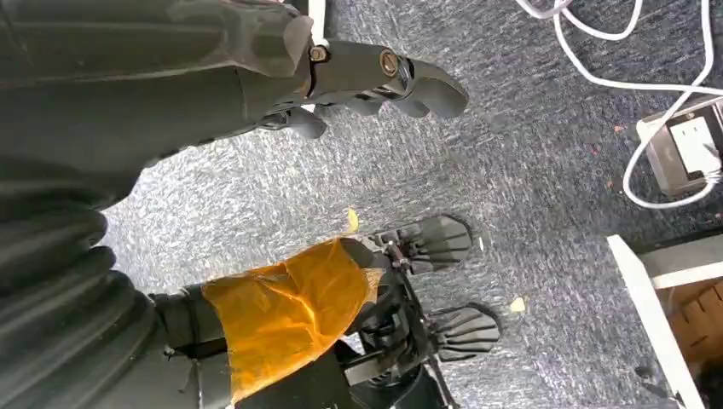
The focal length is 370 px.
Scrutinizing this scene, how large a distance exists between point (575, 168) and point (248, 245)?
0.82 metres

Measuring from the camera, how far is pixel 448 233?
29.03 inches

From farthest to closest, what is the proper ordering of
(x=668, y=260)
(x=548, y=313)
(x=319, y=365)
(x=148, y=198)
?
(x=148, y=198) > (x=548, y=313) > (x=668, y=260) > (x=319, y=365)

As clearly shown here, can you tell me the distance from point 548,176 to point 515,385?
1.443ft

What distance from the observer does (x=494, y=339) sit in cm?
74.5

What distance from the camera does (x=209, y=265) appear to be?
3.677ft

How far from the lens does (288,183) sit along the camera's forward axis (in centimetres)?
91.2

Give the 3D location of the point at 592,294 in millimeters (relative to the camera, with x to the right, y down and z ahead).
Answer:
(406, 159, 651)

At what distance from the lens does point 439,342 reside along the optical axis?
2.550ft

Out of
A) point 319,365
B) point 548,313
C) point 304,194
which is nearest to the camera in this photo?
point 319,365

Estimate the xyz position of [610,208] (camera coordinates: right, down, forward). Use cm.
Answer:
(41.1, 0.3, 60.9)

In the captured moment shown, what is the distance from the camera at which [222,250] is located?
1079mm

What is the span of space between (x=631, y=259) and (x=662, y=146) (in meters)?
0.19

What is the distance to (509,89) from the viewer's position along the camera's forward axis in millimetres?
644

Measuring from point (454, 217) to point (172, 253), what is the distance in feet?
3.10

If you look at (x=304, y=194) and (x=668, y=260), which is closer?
(x=668, y=260)

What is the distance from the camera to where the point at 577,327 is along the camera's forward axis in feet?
2.21

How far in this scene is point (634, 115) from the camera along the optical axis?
1.868 feet

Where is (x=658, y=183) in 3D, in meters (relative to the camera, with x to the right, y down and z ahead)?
(0.460, -0.036, 0.569)

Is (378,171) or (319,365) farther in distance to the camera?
(378,171)

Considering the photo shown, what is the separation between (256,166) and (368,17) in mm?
458

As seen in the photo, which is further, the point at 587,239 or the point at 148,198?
the point at 148,198

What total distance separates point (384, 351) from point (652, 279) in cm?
41.1
